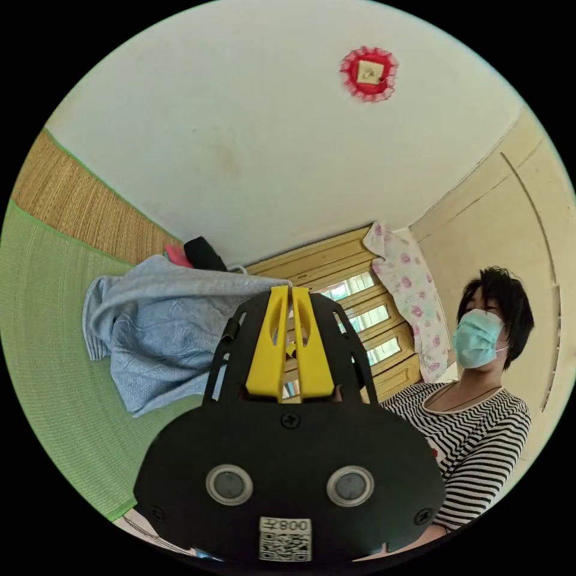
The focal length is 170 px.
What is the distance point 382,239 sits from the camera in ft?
4.60

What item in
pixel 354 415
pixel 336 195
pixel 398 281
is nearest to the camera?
pixel 354 415

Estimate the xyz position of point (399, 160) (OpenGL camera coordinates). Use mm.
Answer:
(629, 765, -653)

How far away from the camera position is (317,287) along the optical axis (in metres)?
1.53

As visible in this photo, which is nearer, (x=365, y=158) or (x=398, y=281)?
(x=365, y=158)

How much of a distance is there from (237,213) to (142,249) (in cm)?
50.9

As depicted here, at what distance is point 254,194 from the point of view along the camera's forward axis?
72.4 cm

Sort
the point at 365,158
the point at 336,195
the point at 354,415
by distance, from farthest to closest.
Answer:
the point at 336,195 → the point at 365,158 → the point at 354,415

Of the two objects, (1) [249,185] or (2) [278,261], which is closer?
(1) [249,185]

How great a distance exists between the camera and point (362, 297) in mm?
1499

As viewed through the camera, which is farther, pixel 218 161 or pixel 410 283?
pixel 410 283

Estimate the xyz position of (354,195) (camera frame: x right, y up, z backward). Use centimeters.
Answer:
(43.1, 65.3, -96.3)

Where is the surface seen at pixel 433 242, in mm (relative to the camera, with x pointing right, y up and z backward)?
(1714, 621, -1520)

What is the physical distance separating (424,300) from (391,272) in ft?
1.55

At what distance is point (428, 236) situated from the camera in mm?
1559

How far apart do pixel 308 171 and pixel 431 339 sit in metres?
1.80

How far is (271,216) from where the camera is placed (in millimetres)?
956

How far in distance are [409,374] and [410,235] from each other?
5.563ft

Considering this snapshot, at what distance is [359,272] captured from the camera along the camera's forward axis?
1.49 meters

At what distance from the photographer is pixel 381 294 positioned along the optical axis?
147.1cm

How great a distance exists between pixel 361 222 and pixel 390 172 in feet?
2.11

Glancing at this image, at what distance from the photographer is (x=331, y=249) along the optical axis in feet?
4.94

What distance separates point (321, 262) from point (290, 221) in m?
0.57
